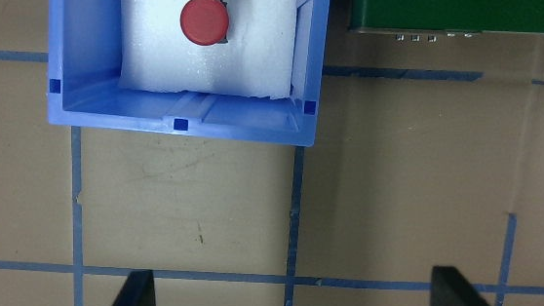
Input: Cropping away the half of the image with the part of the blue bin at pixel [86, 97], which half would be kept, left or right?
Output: right
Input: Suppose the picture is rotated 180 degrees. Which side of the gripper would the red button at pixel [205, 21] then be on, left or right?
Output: right
